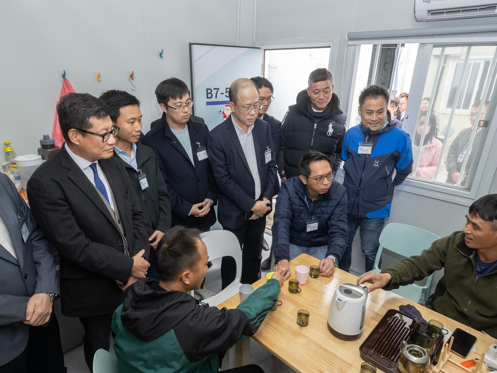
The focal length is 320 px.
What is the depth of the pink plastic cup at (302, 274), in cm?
174.9
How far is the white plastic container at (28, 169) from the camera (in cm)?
243.6
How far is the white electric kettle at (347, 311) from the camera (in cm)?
134.1
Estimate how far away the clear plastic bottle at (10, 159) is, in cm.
255.1
